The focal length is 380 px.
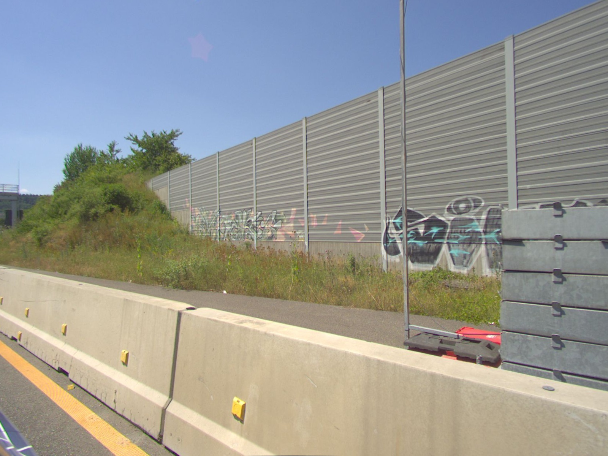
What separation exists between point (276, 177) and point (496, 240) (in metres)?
9.95

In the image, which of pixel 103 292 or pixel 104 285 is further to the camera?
pixel 104 285

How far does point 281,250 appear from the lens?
17.0m

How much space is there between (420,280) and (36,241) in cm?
2452

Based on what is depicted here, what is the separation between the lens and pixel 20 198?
47.8 meters

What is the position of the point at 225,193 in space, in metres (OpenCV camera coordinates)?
(-4.37, -1.87, 21.08)

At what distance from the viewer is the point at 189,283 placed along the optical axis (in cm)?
1003

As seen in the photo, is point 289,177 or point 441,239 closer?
point 441,239

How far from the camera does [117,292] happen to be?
393 inches

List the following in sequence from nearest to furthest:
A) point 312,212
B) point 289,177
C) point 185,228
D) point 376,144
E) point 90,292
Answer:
1. point 90,292
2. point 376,144
3. point 312,212
4. point 289,177
5. point 185,228

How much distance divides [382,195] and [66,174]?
54376mm

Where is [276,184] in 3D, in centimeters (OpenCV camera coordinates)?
(-123, -191, 1719)

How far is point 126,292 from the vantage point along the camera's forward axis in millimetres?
9802

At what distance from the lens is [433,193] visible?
36.4ft

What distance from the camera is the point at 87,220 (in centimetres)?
2481

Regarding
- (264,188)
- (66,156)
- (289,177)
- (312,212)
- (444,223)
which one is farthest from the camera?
(66,156)

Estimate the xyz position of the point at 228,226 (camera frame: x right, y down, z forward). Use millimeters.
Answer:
(-4200, -98, 20865)

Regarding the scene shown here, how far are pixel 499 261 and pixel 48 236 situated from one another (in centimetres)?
2645

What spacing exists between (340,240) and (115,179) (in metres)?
24.7

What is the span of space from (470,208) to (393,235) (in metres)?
2.61

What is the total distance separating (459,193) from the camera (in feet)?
34.4

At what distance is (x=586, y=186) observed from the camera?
8.22m

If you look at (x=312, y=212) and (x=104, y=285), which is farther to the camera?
(x=312, y=212)
